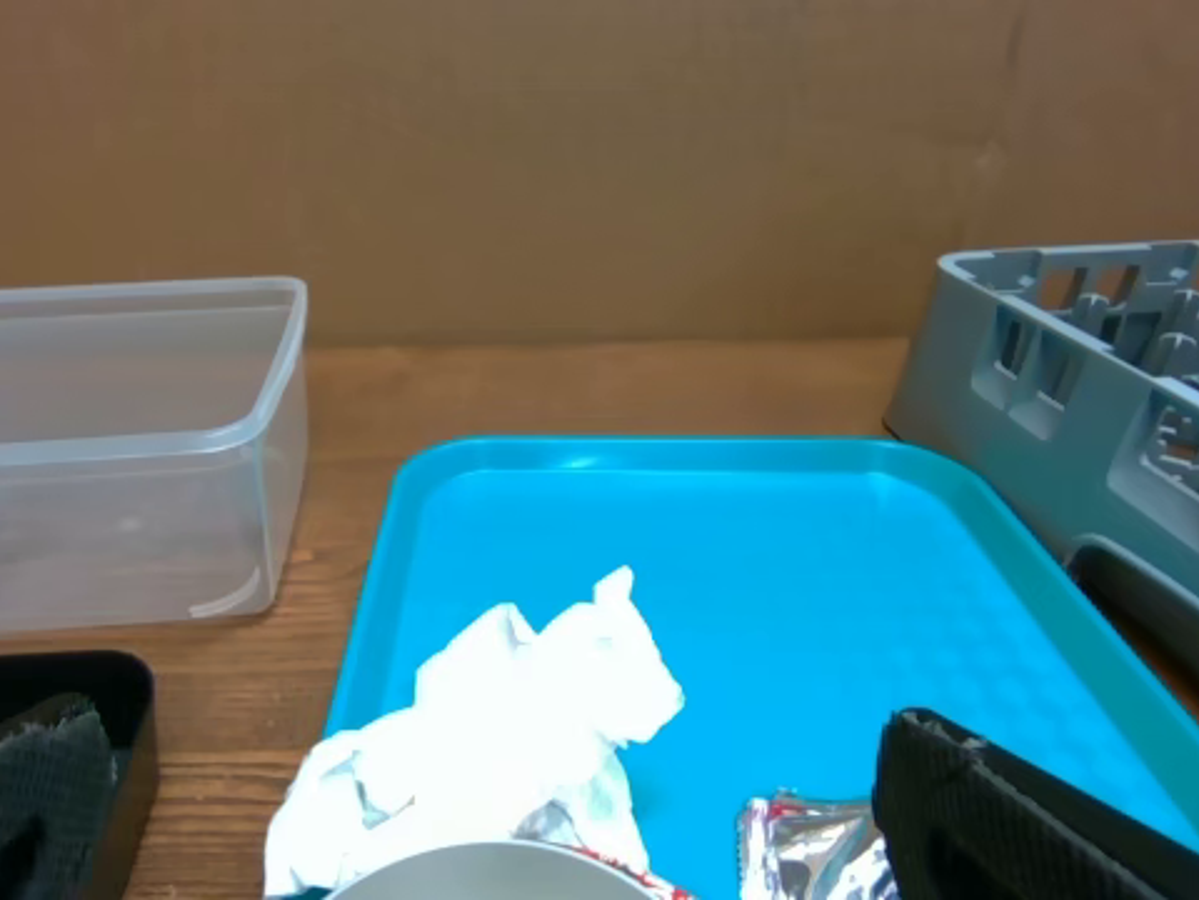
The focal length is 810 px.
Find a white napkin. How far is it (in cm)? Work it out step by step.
Position in the image: (488, 763)
Opposite edges: (323, 741), (672, 717)
Apparent size = √((672 − 323)² + (741 − 717)²) = 350 px
Physical size ≈ 11.1 cm
Depth = focal length × physical size ÷ apparent size = 810 × 11.1 ÷ 350 = 25.7 cm
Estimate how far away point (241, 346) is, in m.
0.455
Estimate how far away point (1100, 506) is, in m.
0.349
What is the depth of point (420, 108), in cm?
55.0
